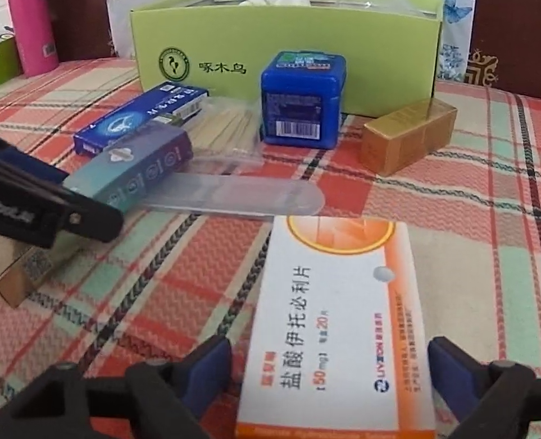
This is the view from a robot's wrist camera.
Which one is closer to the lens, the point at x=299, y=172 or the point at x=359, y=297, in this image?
The point at x=359, y=297
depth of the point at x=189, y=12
Around 32.4 cm
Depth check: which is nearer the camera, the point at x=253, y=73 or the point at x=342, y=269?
The point at x=342, y=269
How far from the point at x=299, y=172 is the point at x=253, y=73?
Around 12.1 cm
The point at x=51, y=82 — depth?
Around 49.0 cm
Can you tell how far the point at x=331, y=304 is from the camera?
Around 14.0 cm
